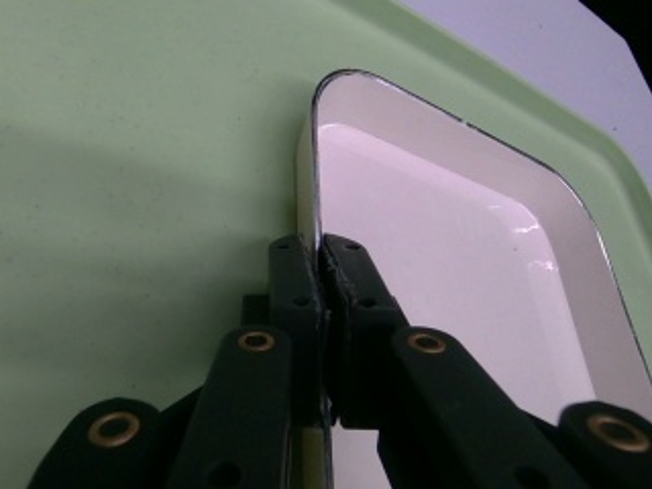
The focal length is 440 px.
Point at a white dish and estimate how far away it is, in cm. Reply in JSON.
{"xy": [463, 253], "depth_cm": 16.9}
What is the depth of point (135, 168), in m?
0.11
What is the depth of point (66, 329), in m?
0.09
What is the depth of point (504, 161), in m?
0.18
